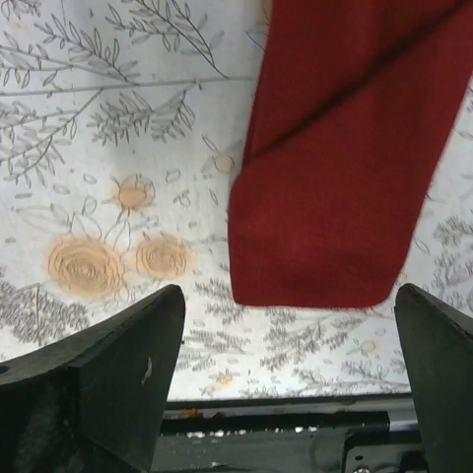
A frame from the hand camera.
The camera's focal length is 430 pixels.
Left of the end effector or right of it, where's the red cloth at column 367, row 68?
right

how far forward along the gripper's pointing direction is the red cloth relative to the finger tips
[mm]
88 millimetres more.

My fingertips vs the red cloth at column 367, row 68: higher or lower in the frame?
In the frame, the fingertips appear lower than the red cloth at column 367, row 68.

